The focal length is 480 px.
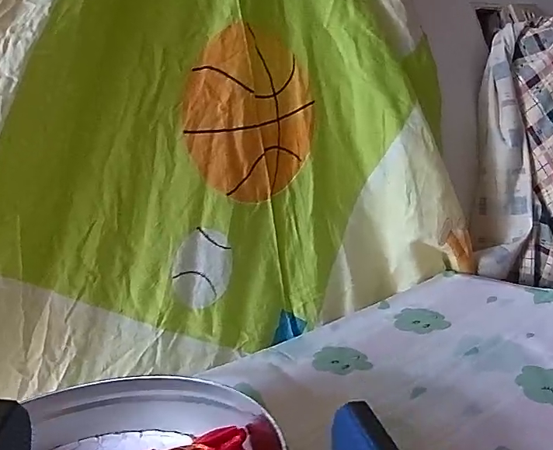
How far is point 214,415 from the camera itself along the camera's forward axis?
278 mm

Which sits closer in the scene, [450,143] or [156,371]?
[156,371]

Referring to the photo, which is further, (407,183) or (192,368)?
(407,183)

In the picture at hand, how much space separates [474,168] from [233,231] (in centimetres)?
33.7

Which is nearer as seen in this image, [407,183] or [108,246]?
[108,246]

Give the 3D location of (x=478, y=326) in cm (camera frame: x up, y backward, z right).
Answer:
(-8.1, -38.2, 17.8)

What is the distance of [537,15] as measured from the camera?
0.66 meters

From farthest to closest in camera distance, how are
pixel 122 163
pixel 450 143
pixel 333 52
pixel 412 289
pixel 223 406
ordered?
pixel 450 143
pixel 412 289
pixel 333 52
pixel 122 163
pixel 223 406

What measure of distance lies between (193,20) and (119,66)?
8.3 centimetres

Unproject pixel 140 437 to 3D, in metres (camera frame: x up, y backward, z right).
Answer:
(-0.148, -0.301, -0.091)

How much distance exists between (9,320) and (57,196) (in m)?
0.12

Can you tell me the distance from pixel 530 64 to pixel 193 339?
1.698ft

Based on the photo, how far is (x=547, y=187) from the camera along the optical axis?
20.71 inches

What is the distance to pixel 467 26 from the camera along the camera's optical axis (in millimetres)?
573

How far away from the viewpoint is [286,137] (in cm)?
44.7

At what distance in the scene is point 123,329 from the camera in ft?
1.32

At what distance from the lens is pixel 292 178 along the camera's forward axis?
1.485ft

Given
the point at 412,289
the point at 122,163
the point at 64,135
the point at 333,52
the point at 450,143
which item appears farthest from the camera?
the point at 450,143

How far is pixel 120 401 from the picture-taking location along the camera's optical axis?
11.80 inches

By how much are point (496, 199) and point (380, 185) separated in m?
0.17

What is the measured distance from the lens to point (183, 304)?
41.8cm

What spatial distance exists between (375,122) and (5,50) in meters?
0.34

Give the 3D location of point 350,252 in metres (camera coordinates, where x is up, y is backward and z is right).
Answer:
(-0.026, -0.482, 0.076)
